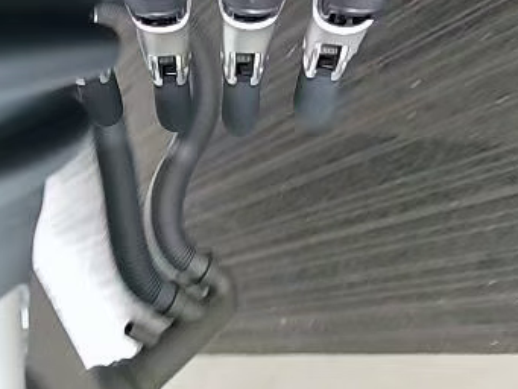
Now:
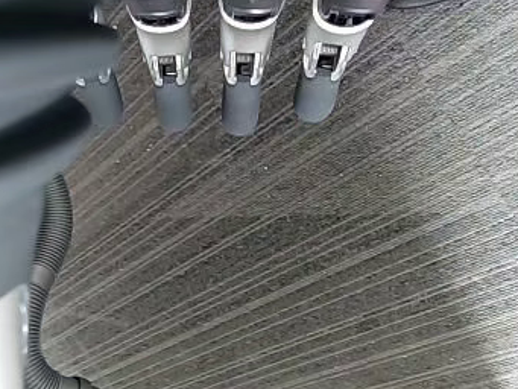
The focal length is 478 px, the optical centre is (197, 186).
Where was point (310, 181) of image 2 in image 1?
[463, 104]
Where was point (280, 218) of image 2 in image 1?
[417, 140]
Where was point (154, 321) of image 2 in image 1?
[260, 227]
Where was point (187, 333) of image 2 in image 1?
[293, 244]
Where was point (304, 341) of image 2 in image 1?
[414, 269]
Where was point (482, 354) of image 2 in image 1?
out of view
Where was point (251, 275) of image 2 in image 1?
[371, 197]
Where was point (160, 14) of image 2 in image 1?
on the gripper
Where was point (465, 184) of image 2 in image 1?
out of view
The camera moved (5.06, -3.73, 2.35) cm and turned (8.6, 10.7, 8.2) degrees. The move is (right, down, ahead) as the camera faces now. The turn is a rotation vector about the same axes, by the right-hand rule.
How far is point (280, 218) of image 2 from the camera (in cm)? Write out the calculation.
Same point in image 1: (417, 140)
Lens distortion: small
Without the rotation = (417, 140) rotated by (-8.6, -10.7, -8.2) degrees = (312, 190)
Shift in x = 312 - 280 = 32 px
Pixels from centre = 312 - 197 = 115 px
Depth = (focal length * move right - pixels from centre * move ahead) / shift = (478 * 5.06 - 115 * 2.35) / 32 = (2418.68 - 270.25) / 32 = 2148.43 / 32 = 67.1 cm
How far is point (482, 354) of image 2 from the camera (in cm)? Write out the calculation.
Same point in image 1: out of view, so can't triangulate
Depth: about 63.3 cm
